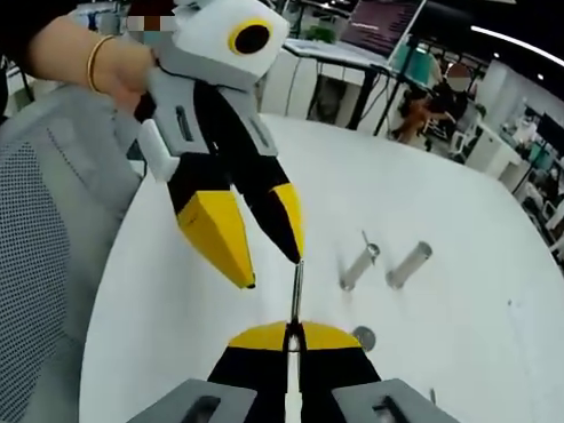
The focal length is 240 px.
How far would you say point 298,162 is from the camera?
393 mm

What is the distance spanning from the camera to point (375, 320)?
0.711 ft

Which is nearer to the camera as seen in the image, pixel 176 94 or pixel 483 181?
pixel 176 94

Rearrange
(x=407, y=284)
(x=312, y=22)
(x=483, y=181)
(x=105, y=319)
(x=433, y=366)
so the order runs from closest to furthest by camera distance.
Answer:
(x=105, y=319)
(x=433, y=366)
(x=407, y=284)
(x=483, y=181)
(x=312, y=22)

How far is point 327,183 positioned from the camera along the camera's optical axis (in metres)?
0.369

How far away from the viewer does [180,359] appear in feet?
0.511

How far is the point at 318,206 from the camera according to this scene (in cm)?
32.5

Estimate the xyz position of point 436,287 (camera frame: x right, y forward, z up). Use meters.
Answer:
(0.204, 0.261, -0.099)

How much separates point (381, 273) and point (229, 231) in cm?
22.3

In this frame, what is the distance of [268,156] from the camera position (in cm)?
13.6

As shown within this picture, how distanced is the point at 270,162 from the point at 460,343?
11.86 inches

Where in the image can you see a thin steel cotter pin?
(295, 294)

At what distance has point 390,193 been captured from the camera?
0.392 meters

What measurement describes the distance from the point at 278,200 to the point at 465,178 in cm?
70.3

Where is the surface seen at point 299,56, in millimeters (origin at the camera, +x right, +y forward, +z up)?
(37, 452, 339)

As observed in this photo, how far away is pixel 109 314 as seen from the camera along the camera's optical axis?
0.529ft

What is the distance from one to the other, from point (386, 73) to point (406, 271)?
1.545ft

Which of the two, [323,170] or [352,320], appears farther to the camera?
[323,170]
